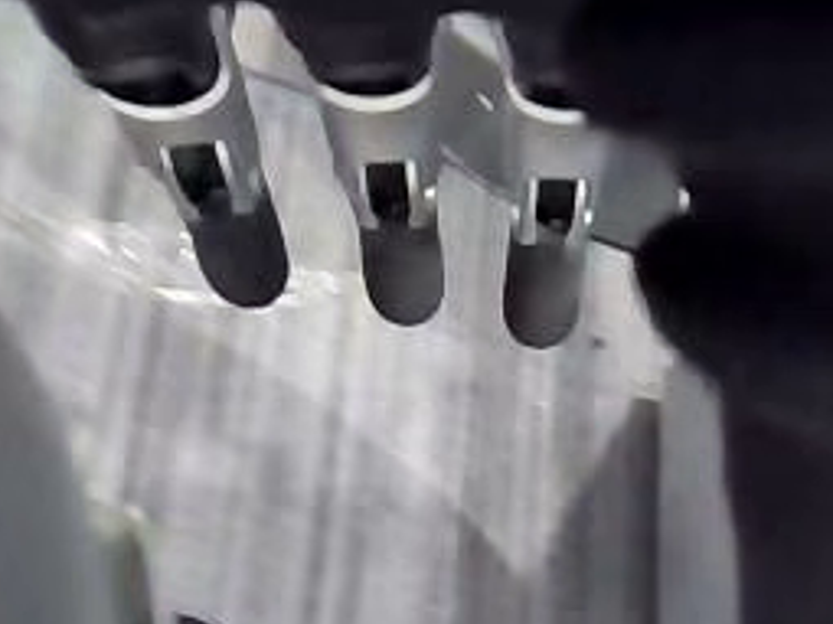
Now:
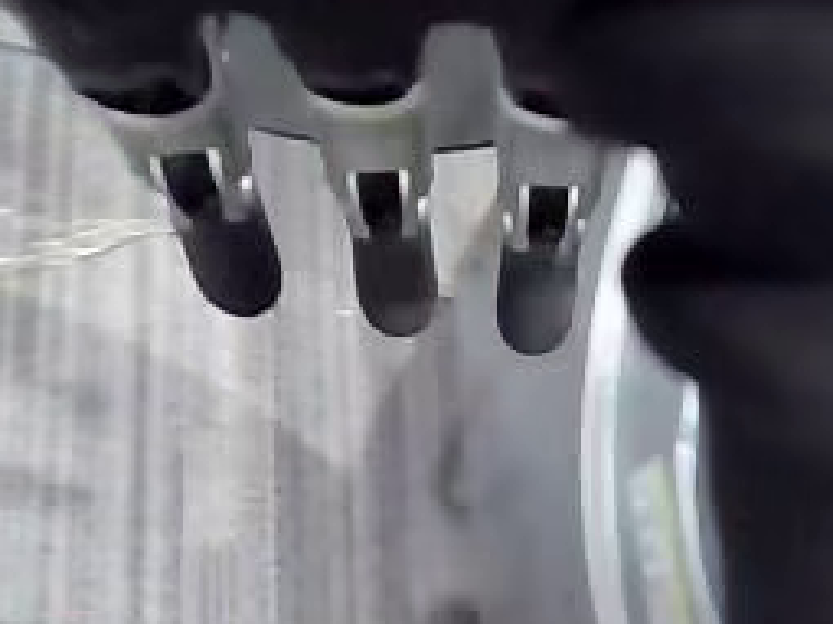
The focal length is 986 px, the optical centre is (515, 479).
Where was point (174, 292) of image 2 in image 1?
[371, 356]
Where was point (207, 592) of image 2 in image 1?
out of view
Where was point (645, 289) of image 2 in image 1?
on the gripper
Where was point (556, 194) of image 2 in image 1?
on the gripper
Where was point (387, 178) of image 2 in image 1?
on the gripper
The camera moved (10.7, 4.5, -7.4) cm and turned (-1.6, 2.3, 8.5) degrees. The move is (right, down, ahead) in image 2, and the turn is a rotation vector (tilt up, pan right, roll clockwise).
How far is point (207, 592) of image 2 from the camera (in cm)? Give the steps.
Same point in image 1: out of view, so can't triangulate
Depth by eye ≈ 60.0 cm
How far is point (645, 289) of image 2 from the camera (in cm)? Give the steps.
Same point in image 1: it moves with the camera, so can't triangulate
Depth by eye ≈ 6.9 cm
